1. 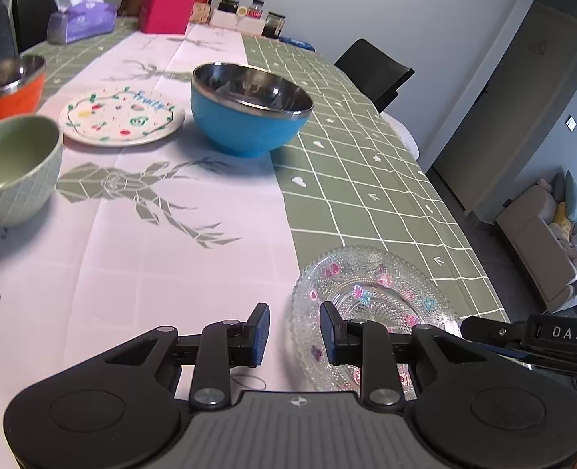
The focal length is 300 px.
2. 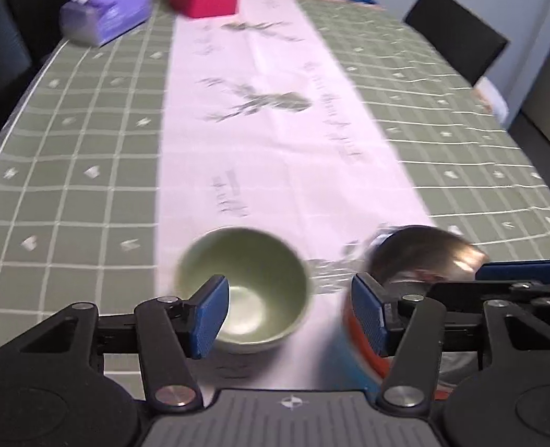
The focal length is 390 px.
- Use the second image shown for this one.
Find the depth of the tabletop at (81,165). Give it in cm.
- About 37.7 centimetres.
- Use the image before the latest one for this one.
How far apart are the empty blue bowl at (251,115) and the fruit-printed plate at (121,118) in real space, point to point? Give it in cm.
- About 15.3 centimetres.
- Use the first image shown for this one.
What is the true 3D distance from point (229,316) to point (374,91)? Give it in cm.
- About 68.8 centimetres.
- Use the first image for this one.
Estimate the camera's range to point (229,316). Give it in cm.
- About 17.4 centimetres.
